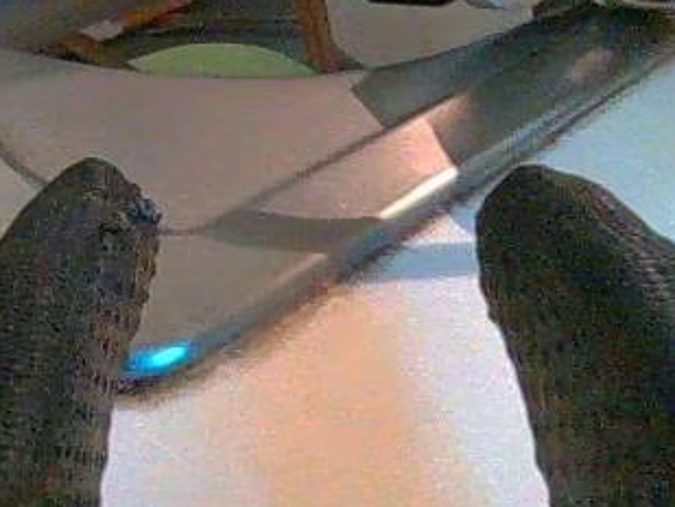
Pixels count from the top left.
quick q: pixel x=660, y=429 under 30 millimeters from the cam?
No
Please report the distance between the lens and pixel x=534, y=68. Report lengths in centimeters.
21.4 centimeters
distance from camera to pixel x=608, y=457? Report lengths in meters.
0.078 meters
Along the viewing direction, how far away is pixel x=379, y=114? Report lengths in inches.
7.5 inches
